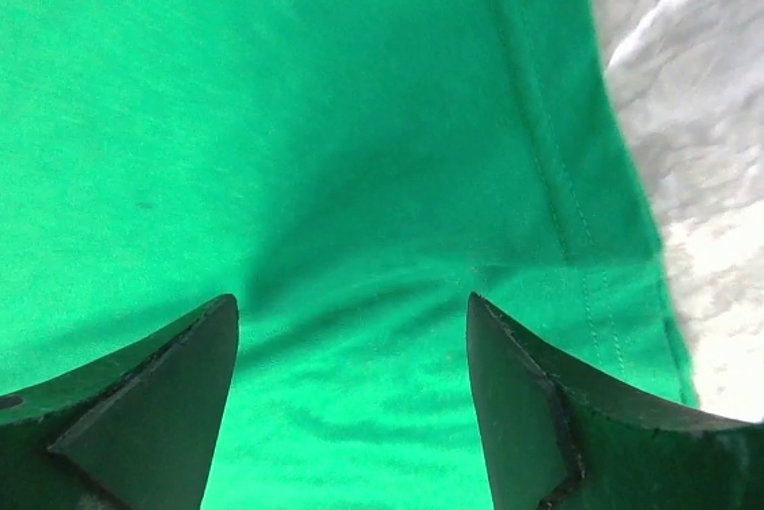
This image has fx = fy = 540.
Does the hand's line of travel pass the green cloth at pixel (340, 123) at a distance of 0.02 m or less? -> No.
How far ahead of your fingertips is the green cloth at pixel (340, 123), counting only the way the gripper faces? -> About 0.032 m.
